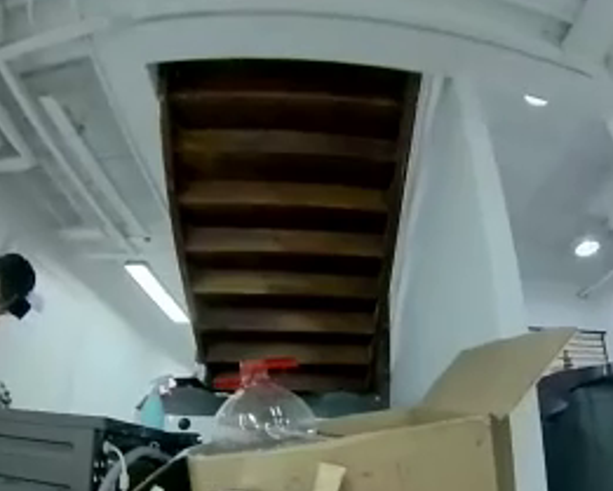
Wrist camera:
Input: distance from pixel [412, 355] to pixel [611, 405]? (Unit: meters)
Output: Roughly 1.218 m.
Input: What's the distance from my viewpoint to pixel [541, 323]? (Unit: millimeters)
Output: 5663 mm, roughly.
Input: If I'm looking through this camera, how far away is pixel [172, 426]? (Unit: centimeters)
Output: It's roughly 137.7 cm from the lens.
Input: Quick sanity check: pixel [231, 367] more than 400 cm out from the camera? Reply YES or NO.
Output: NO.
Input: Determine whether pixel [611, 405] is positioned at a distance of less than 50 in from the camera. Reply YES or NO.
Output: YES.
